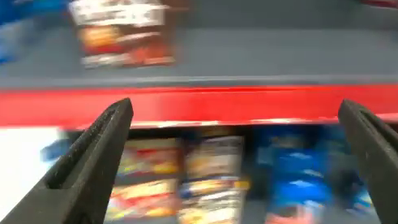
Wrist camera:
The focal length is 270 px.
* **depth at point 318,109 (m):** 0.272
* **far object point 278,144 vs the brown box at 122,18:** point 278,144
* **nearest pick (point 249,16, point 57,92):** point 57,92
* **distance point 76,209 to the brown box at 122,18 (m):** 0.208
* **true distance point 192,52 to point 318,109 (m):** 0.152
